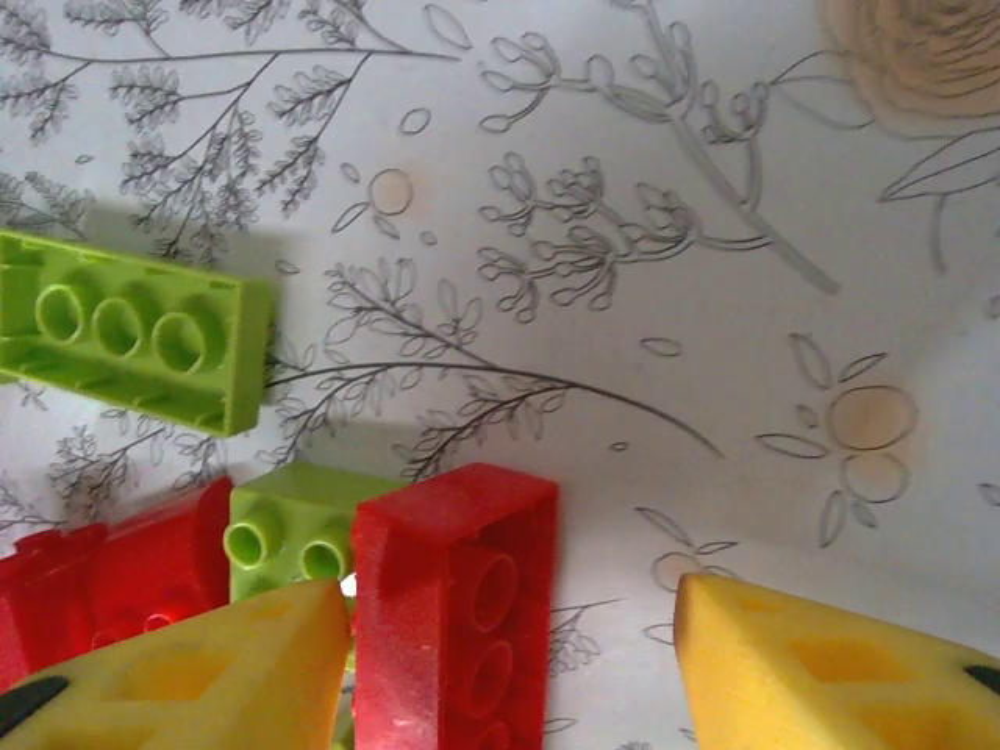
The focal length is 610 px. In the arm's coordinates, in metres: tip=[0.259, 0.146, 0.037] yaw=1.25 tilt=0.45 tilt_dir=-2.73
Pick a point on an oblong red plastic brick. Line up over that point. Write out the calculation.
Oblong red plastic brick: at (455, 600)
Spot straight below the gripper: (535, 569)
Offset right in the image ≈ -0.008 m
Offset up in the image ≈ 0.002 m
Image right, in the arm's axes = (cos(yaw), sin(yaw)) = (cos(1.25), sin(1.25)) = (0.315, 0.949)
Image up, in the arm's axes = (-sin(yaw), cos(yaw)) = (-0.949, 0.315)
Move = offset right × image right + offset up × image up = -0.008 × (0.315, 0.949) + 0.002 × (-0.949, 0.315) = (-0.004, -0.007) m
Goal = tip + move = (0.259, 0.146) + (-0.004, -0.007) = (0.255, 0.139) m
Length of the move = √((-0.004)² + (-0.007)²) = 0.008 m
Lined up before the move (within 0.02 m)? 0.008 < 0.02, so yes
